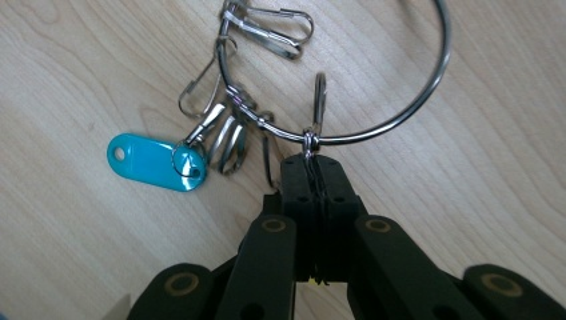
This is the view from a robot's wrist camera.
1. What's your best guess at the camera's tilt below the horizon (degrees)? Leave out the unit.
81
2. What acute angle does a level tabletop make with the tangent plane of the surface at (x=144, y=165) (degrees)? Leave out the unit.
1
